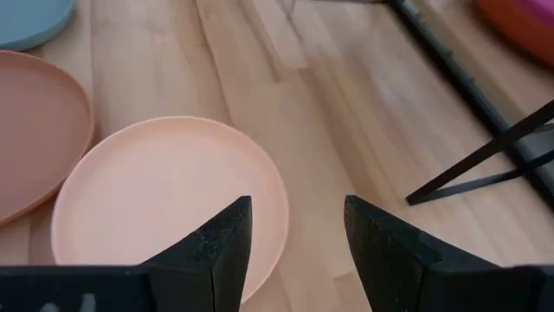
To grab the light blue plate at (33, 18), do I steer left or right?
left
How far left or right of the fingertips is the orange plate at (164, 173)? (Unit: m) Use signs: + is left.
0.117
How much higher or lower than the tool line is the light blue plate at (33, 18), as seen by the wrist camera? (Unit: m) Positive means down.
-0.093
What depth does the camera see the light blue plate at (33, 18) at? (Unit: m)
0.323
How far forward must the end effector still travel before its fingertips draw level with the orange plate at (164, 173)? (Unit: m)
0.150
